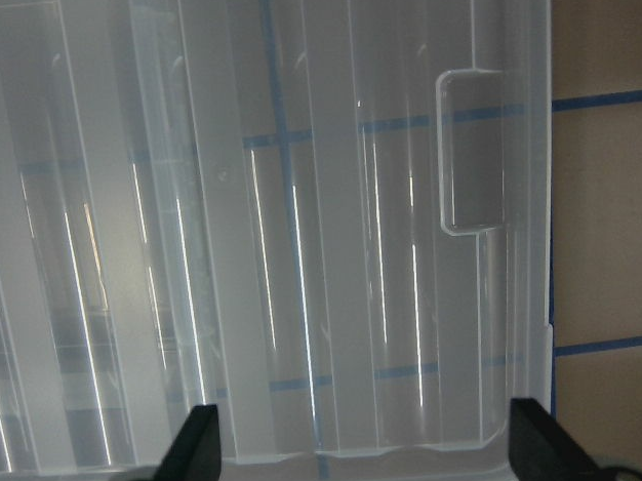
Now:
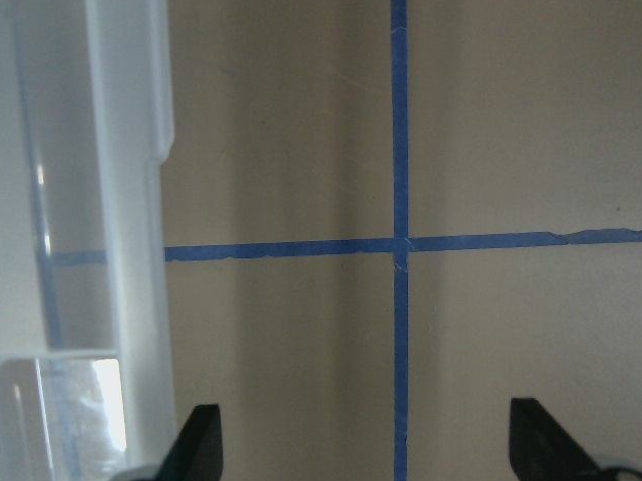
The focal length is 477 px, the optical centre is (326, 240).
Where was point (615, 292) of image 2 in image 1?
out of view
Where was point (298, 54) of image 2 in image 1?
out of view
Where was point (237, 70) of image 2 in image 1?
out of view
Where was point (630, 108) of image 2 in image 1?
out of view
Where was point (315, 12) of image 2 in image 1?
out of view
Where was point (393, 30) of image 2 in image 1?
out of view
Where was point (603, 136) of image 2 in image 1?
out of view
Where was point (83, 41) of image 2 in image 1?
out of view
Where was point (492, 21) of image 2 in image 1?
out of view
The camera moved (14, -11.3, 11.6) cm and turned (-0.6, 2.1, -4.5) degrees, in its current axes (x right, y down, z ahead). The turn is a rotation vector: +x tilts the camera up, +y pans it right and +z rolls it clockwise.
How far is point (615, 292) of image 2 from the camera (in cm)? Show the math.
Match in image 1: out of view, so can't triangulate
Depth ≈ 33.7 cm
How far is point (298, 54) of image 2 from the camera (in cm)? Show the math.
Match in image 1: out of view, so can't triangulate
Depth ≈ 29.6 cm
